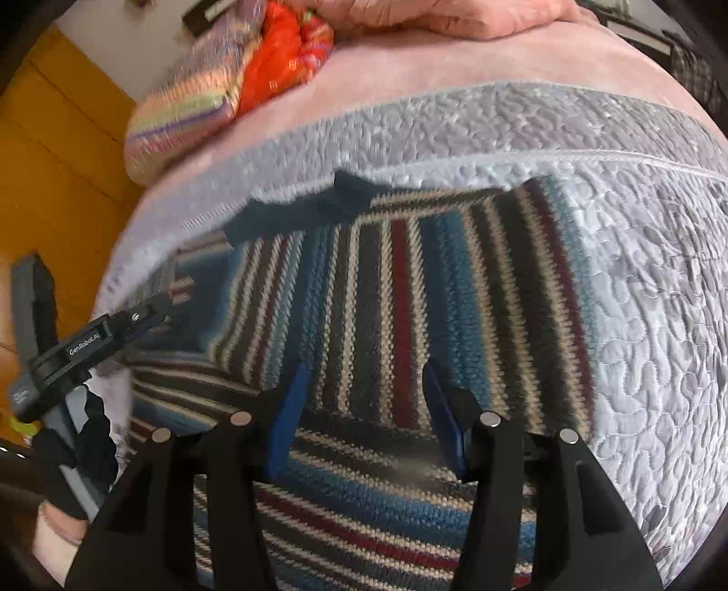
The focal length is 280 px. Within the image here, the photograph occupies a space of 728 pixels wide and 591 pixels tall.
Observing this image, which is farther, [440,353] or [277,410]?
[440,353]

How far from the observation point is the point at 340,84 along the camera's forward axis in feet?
1.317

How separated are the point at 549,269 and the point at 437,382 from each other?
0.323ft

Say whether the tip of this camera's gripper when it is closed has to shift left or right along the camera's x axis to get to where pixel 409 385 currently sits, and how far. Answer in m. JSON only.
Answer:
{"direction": "right", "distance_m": 0.026}

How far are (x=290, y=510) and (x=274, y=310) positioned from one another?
0.548 ft

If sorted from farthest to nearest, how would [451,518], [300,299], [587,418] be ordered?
[300,299]
[451,518]
[587,418]

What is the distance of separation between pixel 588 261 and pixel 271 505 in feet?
1.015

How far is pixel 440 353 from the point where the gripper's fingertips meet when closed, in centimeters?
5.8

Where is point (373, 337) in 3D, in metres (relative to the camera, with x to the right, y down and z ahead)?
(0.006, 0.026, 0.187)

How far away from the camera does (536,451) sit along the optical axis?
0.062m

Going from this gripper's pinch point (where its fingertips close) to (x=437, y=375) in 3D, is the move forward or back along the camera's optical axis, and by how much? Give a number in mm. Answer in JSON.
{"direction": "back", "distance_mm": 26}

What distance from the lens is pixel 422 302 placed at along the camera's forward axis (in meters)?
0.181

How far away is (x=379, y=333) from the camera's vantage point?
18.6 centimetres

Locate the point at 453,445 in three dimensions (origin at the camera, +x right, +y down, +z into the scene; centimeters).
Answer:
(2.6, 4.3, 7.1)

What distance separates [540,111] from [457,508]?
1.241ft

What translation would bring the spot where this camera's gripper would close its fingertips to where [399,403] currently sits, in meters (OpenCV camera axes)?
(0.020, 0.029, 0.034)

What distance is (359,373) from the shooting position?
180mm

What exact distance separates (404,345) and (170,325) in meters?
0.305

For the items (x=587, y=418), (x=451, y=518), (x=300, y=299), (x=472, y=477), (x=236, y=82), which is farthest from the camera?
(x=236, y=82)

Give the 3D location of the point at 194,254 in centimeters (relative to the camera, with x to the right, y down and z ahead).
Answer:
(-23.2, -6.0, 32.4)

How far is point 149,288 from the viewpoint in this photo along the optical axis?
36.3 centimetres

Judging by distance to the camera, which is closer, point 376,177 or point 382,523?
point 382,523

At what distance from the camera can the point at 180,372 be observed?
25.9cm

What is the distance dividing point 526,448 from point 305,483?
0.170m

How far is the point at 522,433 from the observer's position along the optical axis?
0.215ft

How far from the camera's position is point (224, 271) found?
0.274 meters
